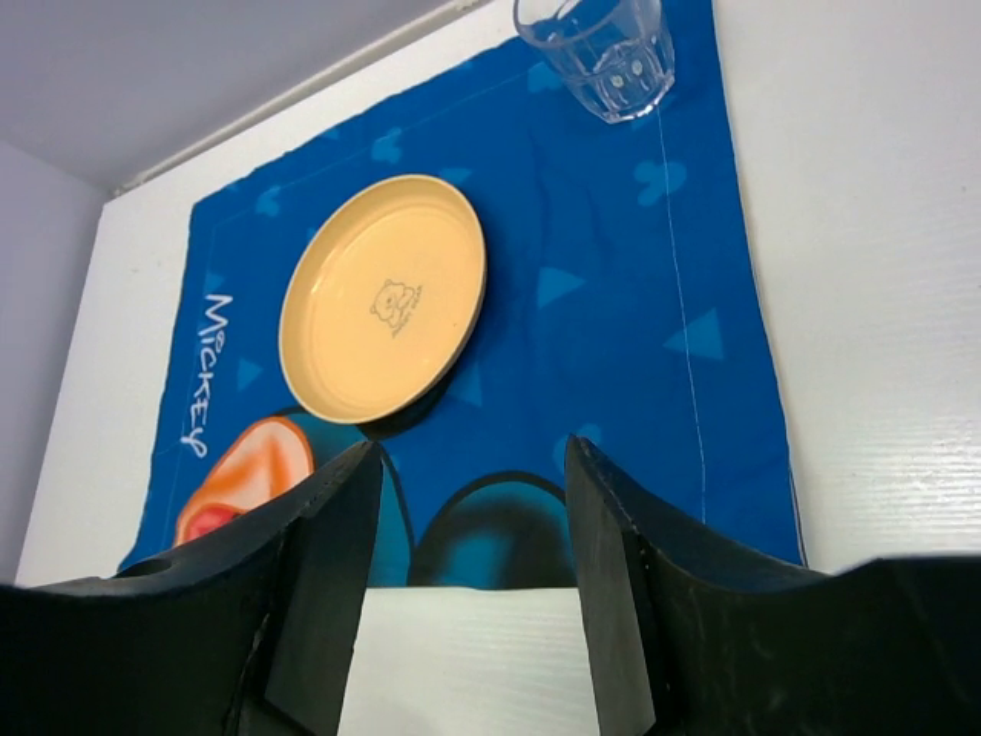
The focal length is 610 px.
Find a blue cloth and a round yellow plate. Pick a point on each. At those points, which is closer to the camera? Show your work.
Blue cloth: pixel (618, 336), depth ≈ 36.4 cm
Round yellow plate: pixel (383, 299), depth ≈ 47.8 cm
Comparison: 36.4 < 47.8
Closer: blue cloth
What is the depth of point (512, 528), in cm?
36.9
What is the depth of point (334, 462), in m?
0.126
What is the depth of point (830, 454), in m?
0.291
